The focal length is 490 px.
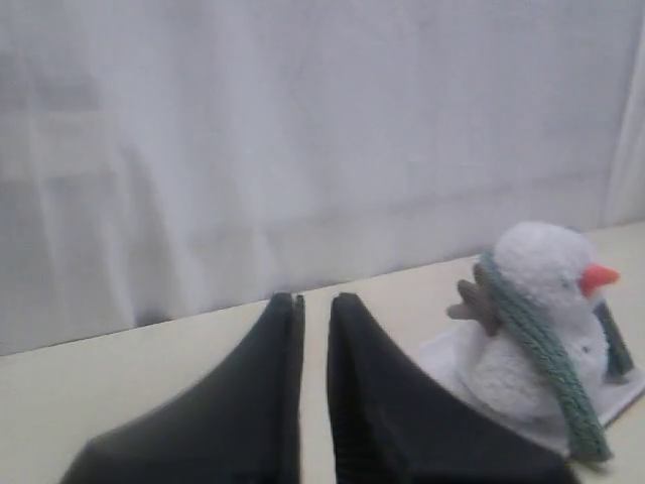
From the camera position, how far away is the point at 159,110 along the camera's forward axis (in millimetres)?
599

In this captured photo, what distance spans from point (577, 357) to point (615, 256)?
516mm

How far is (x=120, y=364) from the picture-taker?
59.6 cm

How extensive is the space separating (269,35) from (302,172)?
0.624ft

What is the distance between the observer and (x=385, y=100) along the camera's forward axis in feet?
2.413

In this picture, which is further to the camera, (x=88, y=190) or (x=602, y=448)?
(x=88, y=190)

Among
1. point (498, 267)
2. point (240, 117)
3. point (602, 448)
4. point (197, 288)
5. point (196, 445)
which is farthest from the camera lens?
point (197, 288)

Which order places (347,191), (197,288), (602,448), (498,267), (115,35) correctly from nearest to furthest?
(602,448) → (498,267) → (115,35) → (197,288) → (347,191)

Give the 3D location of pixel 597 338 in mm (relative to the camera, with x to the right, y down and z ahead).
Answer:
(274, 117, 497)

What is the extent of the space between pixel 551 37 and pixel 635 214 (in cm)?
46.8

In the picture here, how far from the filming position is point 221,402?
6.8 cm

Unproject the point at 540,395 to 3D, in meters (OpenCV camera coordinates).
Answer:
(0.205, 0.163, 0.465)

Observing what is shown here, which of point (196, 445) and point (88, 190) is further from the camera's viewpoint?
point (88, 190)

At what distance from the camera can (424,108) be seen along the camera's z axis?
77.1cm

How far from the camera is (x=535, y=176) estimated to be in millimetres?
922

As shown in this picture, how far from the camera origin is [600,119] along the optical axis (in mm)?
946

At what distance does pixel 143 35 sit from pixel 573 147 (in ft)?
2.549

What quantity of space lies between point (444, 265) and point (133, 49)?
1.911 ft

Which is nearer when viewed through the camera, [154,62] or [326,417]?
[326,417]

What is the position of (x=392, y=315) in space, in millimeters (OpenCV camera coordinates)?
(102, 134, 700)

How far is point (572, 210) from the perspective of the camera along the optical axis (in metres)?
0.996

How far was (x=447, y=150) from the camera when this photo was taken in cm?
81.7

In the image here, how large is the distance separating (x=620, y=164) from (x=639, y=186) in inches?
3.12
